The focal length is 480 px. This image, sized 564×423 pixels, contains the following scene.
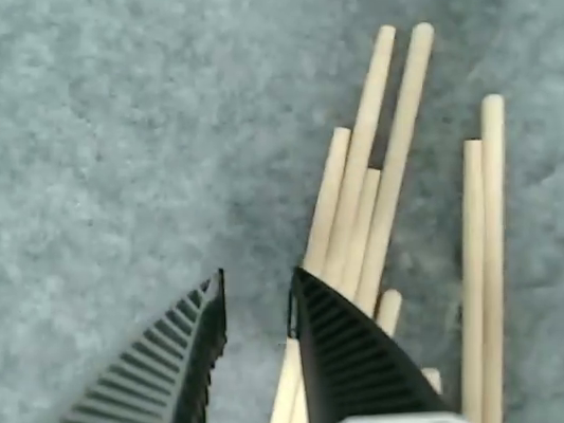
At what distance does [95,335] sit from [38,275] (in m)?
0.02

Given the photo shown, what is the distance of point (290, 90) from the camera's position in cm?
13.3

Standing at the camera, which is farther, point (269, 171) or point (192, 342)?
point (269, 171)

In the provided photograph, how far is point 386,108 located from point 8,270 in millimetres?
117

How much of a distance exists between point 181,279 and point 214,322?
2.7 centimetres

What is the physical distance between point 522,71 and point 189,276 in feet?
0.36

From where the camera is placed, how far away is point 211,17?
0.13 m

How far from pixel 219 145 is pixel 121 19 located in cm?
4.3

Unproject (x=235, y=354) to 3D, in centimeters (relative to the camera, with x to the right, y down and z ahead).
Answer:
(-1.3, 4.1, 13.6)

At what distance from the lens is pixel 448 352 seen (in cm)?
13.9

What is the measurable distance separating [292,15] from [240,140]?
1.43 inches

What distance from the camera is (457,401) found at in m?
0.14

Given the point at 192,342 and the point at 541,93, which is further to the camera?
the point at 541,93

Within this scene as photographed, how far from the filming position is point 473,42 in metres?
0.14

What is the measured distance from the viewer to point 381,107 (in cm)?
13.6

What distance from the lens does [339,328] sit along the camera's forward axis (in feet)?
0.33

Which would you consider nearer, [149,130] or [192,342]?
[192,342]

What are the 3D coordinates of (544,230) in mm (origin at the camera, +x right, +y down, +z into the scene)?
(75, 5, 139)

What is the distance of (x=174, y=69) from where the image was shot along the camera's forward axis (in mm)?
133

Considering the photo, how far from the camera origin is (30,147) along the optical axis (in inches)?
5.26

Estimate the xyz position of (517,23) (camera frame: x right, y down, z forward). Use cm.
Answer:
(6.6, -5.2, 13.7)
